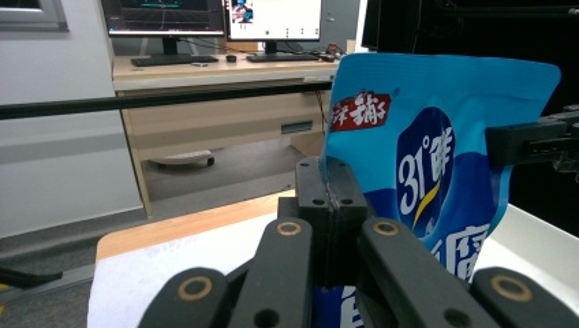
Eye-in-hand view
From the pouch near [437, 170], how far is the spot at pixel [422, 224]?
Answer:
34 mm
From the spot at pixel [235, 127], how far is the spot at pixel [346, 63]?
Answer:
1546 mm
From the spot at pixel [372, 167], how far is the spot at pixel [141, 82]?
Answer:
1354 mm
